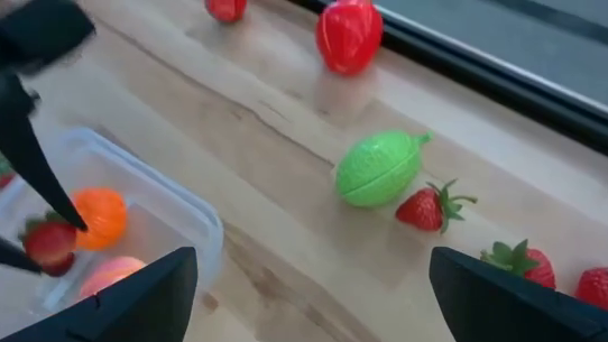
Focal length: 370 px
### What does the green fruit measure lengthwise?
Roughly 67mm

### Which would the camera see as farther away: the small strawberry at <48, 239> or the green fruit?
The green fruit

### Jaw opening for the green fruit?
Roughly 47mm

